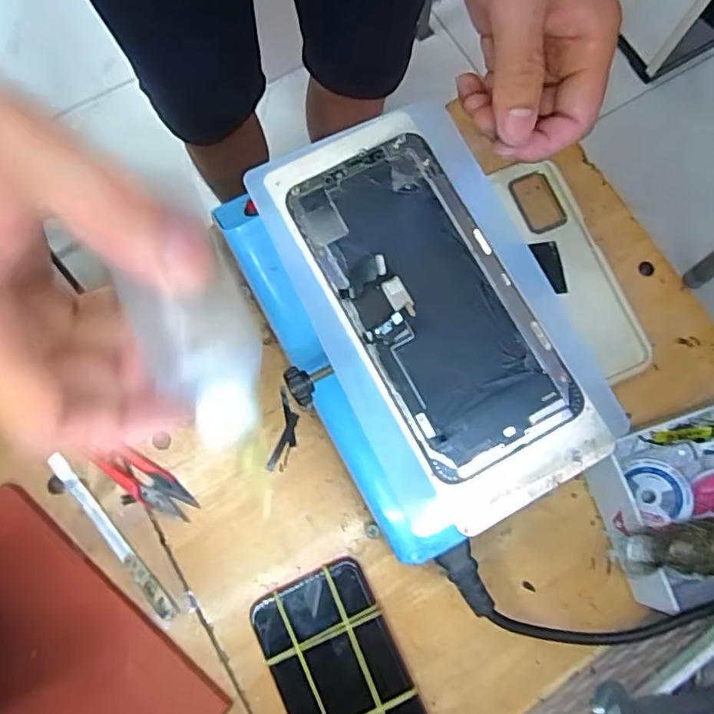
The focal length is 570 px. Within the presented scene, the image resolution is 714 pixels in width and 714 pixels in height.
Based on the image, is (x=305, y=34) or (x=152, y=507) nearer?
(x=152, y=507)

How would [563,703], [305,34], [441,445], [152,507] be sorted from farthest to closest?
[305,34]
[152,507]
[563,703]
[441,445]

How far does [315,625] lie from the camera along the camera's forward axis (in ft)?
1.13

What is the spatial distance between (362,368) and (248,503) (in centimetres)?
16.2

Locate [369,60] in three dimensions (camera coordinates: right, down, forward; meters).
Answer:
(0.017, -0.394, 0.754)

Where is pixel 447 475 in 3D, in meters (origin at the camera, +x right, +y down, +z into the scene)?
(0.039, 0.050, 0.241)

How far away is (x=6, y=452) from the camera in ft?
1.21

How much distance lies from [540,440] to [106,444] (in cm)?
17.3

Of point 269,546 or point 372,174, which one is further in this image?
point 269,546

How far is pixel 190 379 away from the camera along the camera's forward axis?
0.17 meters

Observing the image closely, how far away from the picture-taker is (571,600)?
1.166 feet

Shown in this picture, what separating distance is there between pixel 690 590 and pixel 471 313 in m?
0.23

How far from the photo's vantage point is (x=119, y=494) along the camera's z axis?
0.37 meters

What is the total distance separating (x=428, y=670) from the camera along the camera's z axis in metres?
0.35

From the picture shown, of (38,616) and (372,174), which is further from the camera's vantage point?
(38,616)

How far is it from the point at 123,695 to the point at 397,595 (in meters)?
0.17

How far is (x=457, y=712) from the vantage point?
34.0 centimetres

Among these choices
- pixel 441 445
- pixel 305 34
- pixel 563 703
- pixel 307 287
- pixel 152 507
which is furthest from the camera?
pixel 305 34

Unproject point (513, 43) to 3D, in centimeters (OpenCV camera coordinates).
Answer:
(6.9, -13.9, 25.2)

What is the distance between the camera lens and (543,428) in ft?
0.81

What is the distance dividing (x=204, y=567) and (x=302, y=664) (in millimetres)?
83

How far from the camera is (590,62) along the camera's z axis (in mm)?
265

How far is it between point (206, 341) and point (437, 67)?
4.143ft
